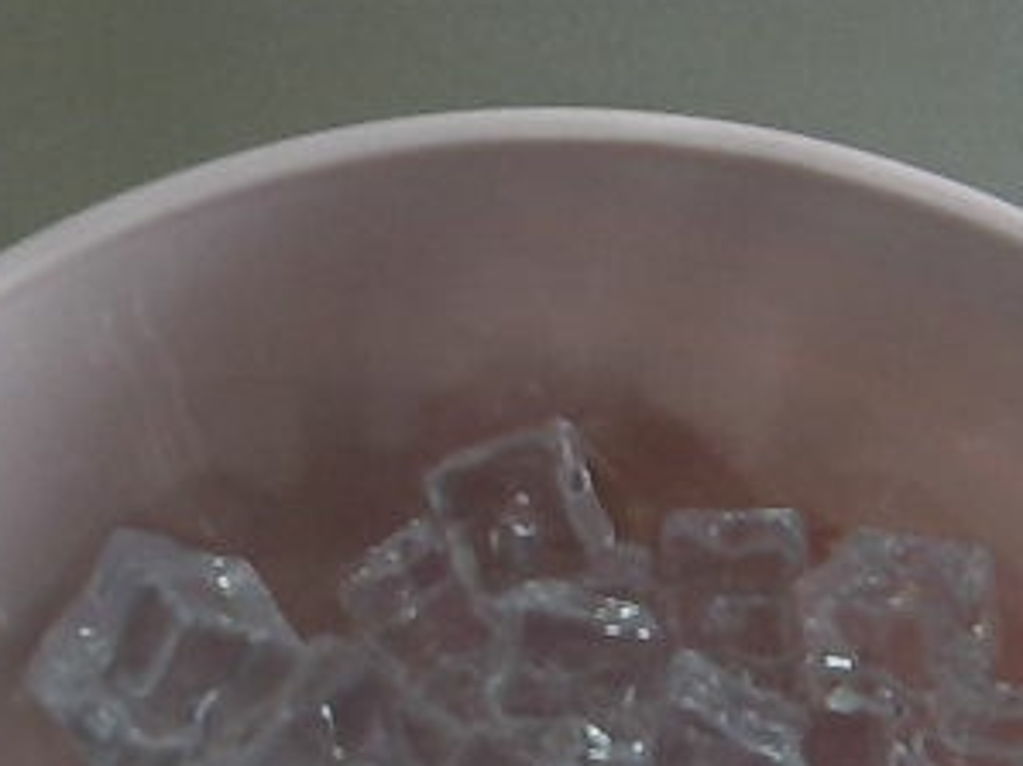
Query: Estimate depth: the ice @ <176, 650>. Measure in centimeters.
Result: Around 20 centimeters.
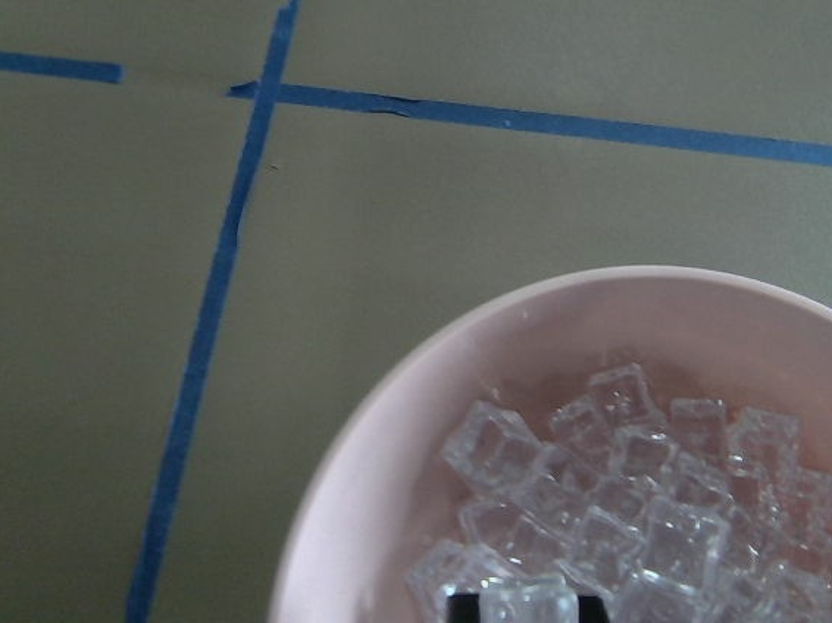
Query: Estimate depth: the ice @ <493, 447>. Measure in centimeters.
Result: Around 24 centimeters.
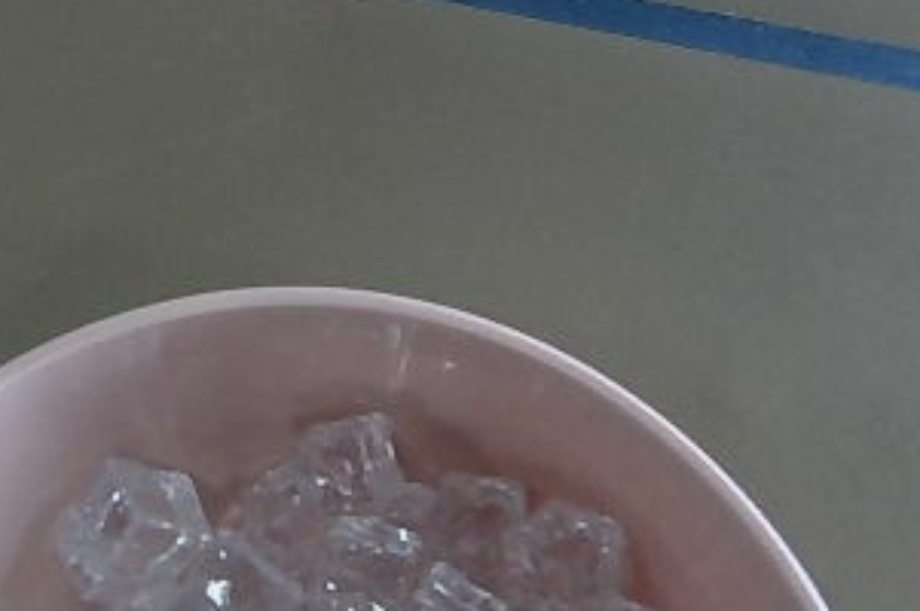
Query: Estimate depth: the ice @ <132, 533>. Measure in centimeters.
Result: Around 30 centimeters.
